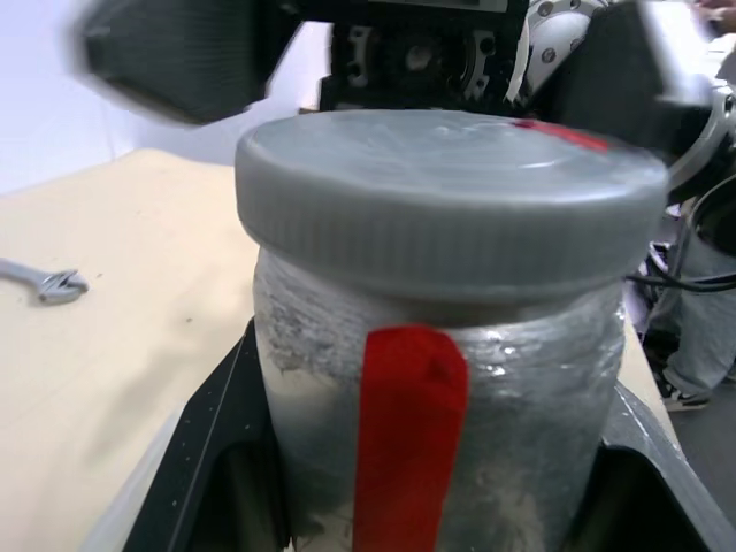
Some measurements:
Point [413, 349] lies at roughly 5.9 cm from the camera.
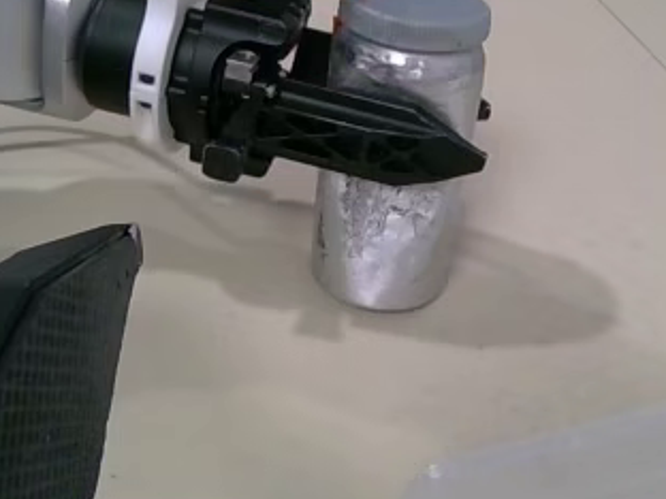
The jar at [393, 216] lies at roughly 28.3 cm from the camera.
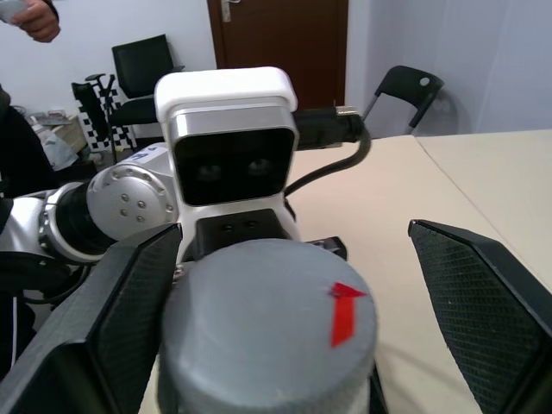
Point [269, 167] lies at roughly 12.8 cm from the camera.
